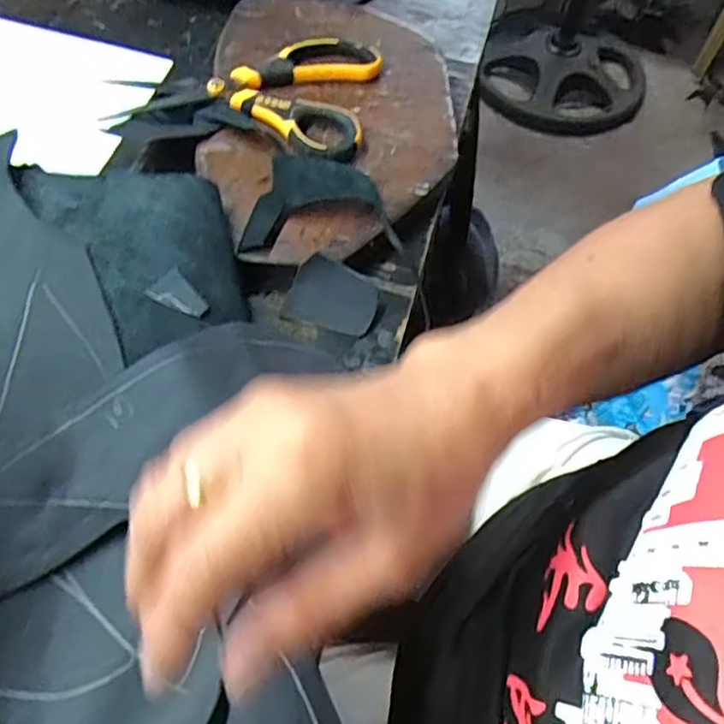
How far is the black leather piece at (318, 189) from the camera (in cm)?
40.4
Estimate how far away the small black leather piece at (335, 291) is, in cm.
39.2
